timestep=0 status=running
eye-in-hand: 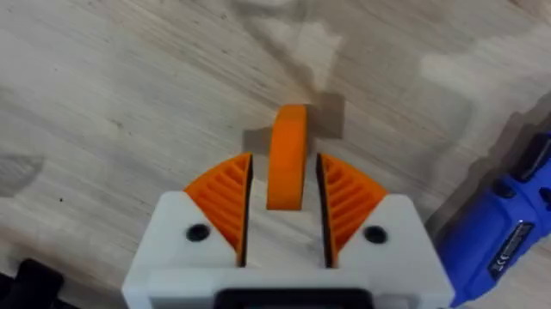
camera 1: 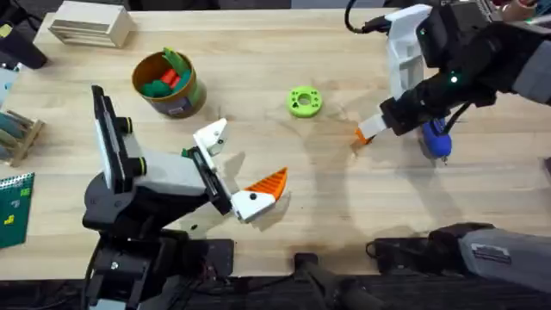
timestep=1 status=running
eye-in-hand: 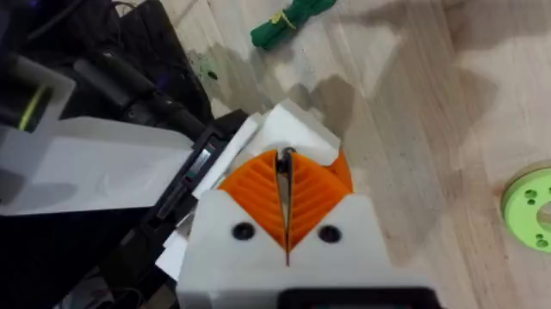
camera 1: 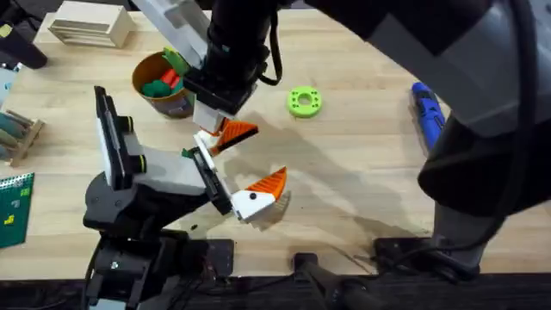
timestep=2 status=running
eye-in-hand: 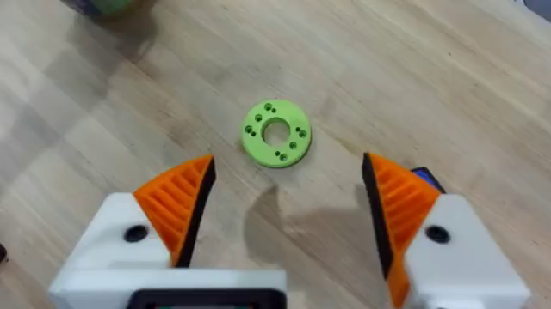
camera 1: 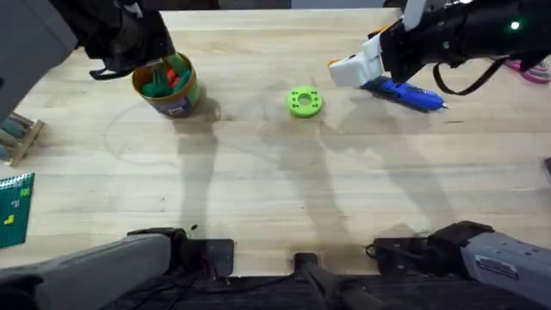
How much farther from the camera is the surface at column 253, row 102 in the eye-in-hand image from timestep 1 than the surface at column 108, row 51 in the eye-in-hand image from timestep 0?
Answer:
0.153 meters
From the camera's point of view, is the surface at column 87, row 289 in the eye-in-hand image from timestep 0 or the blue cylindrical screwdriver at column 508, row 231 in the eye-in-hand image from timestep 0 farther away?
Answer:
the surface at column 87, row 289 in the eye-in-hand image from timestep 0
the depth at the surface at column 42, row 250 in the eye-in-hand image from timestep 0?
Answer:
approximately 0.328 meters
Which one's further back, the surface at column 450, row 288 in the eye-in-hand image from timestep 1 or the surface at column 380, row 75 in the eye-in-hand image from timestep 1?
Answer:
the surface at column 450, row 288 in the eye-in-hand image from timestep 1
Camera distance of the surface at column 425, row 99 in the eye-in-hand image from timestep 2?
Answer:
approximately 0.414 meters
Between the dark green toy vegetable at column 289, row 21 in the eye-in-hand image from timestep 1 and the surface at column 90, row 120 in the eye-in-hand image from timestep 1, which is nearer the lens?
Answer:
the surface at column 90, row 120 in the eye-in-hand image from timestep 1
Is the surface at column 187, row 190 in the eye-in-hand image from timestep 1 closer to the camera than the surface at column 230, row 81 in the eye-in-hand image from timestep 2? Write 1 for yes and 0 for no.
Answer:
1
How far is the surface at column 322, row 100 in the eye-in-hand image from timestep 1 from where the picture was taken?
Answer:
approximately 0.363 meters
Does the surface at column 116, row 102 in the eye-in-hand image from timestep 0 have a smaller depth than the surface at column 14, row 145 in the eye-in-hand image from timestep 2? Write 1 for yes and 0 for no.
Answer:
1
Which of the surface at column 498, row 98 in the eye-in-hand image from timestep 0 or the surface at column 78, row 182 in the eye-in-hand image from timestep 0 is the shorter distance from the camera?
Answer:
the surface at column 498, row 98 in the eye-in-hand image from timestep 0
